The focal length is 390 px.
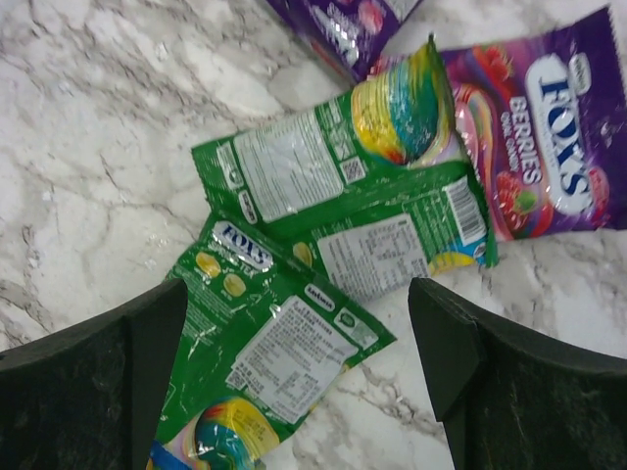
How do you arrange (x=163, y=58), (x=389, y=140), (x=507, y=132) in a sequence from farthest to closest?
(x=163, y=58)
(x=507, y=132)
(x=389, y=140)

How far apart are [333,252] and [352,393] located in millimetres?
104

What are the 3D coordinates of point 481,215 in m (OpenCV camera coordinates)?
(0.094, -0.012, 0.217)

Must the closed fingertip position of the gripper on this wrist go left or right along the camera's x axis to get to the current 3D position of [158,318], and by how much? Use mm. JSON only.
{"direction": "left", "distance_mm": 42}

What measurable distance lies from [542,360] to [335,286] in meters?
0.17

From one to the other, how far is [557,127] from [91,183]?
0.995 feet

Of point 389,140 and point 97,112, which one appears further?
point 97,112

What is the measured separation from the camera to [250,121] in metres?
0.26

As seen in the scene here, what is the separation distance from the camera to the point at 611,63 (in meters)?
0.24

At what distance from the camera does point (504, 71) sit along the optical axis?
0.23 meters

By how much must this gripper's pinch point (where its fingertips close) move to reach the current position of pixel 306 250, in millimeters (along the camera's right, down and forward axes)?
(1, -10, 92)

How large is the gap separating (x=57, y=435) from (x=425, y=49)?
0.22 m

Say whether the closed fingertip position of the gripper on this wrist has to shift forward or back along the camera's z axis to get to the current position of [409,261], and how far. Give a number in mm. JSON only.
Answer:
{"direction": "forward", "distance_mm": 76}

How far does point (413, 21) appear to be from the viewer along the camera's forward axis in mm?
255

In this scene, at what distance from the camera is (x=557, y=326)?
26.7cm

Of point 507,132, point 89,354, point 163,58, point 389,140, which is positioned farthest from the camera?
point 163,58

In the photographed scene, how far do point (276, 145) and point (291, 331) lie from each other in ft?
0.36

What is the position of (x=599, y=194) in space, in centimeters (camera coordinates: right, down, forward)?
(17.7, -2.6, 23.8)

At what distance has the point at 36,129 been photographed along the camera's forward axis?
25.4 cm

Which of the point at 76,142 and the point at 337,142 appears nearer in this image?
the point at 337,142

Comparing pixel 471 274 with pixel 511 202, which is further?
pixel 471 274

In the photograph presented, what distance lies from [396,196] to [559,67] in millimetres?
139

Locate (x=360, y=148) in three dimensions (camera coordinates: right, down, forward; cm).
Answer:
(2.5, -4.9, 21.4)

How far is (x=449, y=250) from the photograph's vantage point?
219 mm

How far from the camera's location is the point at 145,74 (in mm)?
254

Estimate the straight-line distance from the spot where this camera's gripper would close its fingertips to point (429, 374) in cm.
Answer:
5.7

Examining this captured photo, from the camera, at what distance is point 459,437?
3.93 inches
